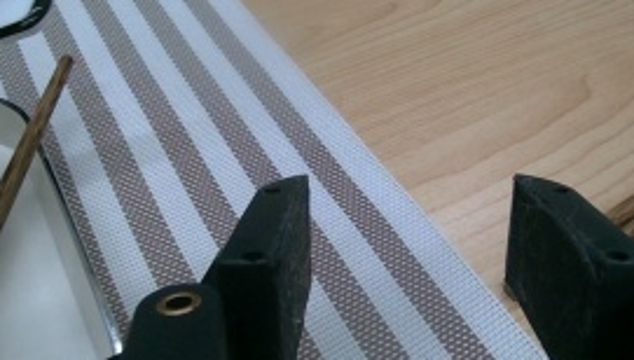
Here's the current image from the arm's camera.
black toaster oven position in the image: black toaster oven not found
